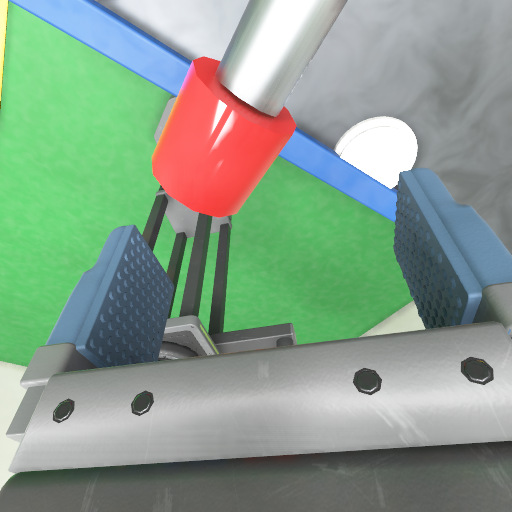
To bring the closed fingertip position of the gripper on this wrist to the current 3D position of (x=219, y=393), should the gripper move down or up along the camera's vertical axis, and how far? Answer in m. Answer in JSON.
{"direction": "down", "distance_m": 0.033}

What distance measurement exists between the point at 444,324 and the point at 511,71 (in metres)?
0.382

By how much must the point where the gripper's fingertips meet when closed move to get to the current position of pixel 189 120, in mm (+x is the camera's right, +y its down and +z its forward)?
(-32, -48, 5)

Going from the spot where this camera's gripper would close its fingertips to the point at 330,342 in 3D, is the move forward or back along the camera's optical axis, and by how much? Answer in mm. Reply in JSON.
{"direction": "back", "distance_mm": 65}

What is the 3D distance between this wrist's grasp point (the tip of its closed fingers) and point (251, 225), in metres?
1.442

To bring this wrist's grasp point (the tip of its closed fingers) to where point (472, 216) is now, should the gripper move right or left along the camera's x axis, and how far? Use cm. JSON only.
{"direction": "right", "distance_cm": 5.2}

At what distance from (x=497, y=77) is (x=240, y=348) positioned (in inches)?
21.27

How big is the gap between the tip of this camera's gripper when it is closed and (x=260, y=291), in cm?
178.3

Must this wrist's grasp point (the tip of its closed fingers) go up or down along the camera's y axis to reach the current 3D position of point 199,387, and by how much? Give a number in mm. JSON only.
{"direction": "down", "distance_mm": 33}

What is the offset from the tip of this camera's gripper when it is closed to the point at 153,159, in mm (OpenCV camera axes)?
(-55, -39, 31)

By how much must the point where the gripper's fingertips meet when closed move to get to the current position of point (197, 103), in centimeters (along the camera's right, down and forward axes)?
(-2.8, -5.2, 0.0)

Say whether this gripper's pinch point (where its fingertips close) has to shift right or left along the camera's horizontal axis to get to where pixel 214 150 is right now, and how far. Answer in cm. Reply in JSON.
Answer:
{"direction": "left", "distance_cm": 2.2}

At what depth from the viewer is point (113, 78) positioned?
112.2 cm

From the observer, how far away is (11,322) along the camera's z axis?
2098 mm

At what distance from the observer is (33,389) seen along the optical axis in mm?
84

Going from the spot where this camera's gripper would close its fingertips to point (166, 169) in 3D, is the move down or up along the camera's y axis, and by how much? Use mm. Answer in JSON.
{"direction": "up", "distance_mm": 32}

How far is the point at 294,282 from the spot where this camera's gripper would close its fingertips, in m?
1.738

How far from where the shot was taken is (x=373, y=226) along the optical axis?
157.5cm

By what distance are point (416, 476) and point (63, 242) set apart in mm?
1857

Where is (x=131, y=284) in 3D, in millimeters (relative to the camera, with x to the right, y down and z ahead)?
(-43, 10, 117)
